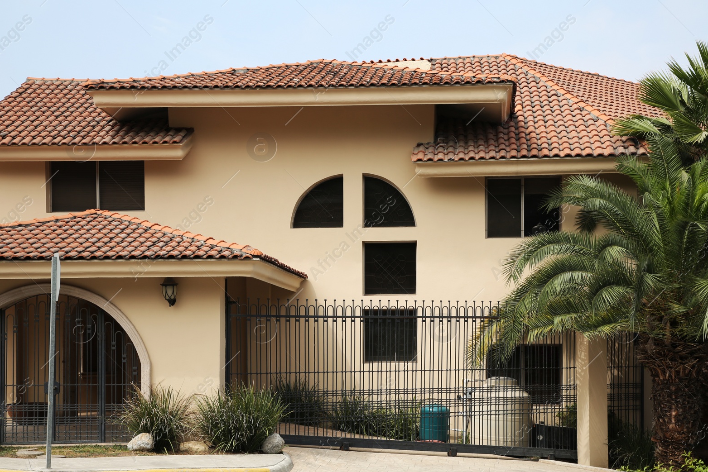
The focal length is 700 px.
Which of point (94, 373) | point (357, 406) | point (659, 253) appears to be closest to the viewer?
point (659, 253)

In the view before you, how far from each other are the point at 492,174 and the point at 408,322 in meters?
3.57

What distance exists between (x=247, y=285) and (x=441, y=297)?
423 centimetres

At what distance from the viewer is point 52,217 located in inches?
509

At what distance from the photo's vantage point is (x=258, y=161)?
15203 millimetres

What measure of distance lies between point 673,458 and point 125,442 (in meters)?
8.80

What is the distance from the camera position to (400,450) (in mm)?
12133

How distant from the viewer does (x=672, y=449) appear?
1117 cm

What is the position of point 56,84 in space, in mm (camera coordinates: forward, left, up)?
(18399, 7864, 3998)

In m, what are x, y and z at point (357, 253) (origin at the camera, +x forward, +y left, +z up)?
(14.90, -0.08, -0.38)

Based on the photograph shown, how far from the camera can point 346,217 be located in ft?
49.3

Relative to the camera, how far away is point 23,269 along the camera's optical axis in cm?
1111

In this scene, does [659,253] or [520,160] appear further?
[520,160]

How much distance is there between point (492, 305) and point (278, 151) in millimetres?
5646

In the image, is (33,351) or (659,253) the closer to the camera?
(659,253)

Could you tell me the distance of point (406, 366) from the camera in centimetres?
1389

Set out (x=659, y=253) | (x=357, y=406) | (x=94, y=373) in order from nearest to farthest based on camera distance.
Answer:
(x=659, y=253) → (x=357, y=406) → (x=94, y=373)

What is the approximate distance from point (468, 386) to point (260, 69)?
9.23 meters

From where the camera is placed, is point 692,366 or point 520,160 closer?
point 692,366

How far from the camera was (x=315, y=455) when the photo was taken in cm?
1123

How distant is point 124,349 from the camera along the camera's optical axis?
12.1 m

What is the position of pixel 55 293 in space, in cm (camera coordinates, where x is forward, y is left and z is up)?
(912, 391, -76)

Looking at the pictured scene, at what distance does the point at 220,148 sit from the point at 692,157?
30.9 ft
